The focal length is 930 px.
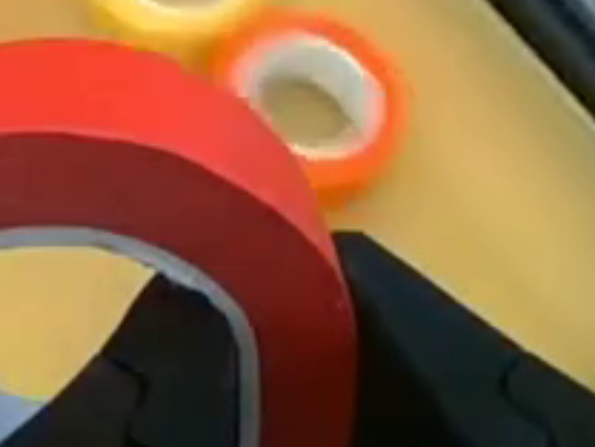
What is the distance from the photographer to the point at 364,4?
13.03 inches

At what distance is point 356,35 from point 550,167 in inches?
3.20

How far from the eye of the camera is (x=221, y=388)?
7.0 cm

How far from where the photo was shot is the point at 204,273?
85 mm

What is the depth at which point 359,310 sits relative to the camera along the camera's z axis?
0.088 metres

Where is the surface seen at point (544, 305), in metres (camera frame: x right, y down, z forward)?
(0.077, 0.025, 0.310)

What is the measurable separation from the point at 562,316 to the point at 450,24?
10.7cm

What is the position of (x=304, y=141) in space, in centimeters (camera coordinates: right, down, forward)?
(0.2, -2.8, 31.1)

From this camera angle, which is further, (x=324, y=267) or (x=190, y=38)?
(x=190, y=38)

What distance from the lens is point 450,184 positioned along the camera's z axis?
0.320m

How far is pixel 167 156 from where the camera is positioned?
80 millimetres

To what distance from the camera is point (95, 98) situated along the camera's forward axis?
0.084 meters

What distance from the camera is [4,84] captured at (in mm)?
85

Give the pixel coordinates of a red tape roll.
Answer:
(38, 267)

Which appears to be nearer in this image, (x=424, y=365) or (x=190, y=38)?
(x=424, y=365)

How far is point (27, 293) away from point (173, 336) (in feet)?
0.707

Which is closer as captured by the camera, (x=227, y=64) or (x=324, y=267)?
(x=324, y=267)

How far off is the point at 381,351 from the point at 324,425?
1.5 cm
